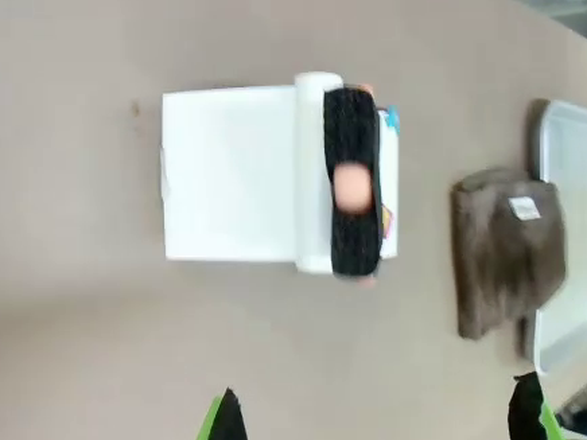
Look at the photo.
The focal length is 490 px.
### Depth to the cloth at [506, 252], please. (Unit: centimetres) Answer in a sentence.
From the viewpoint of this photo, the cloth at [506, 252] is 47.6 centimetres away.

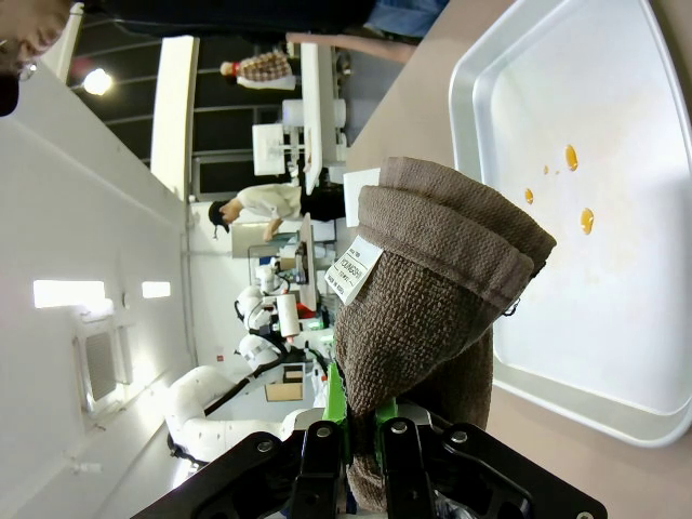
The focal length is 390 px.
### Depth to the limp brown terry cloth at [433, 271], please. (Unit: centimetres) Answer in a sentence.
From the viewpoint of this photo, the limp brown terry cloth at [433, 271] is 10.7 centimetres away.

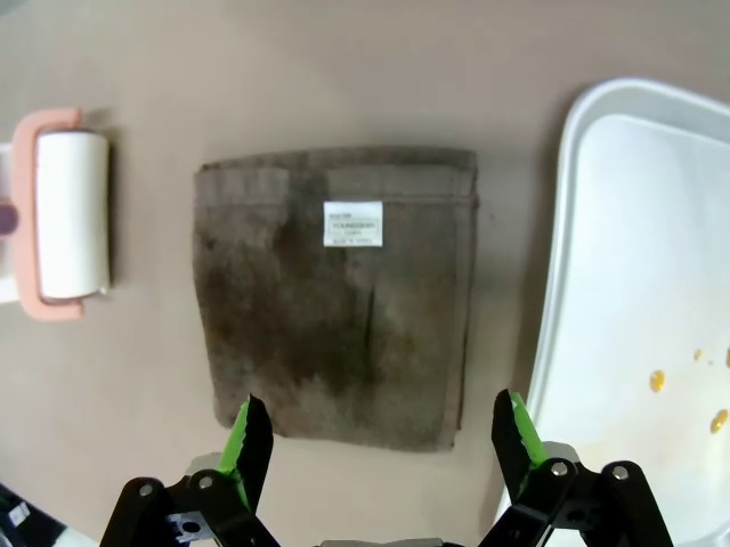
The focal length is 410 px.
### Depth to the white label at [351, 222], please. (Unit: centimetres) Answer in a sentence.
From the viewpoint of this photo, the white label at [351, 222] is 21.4 centimetres away.

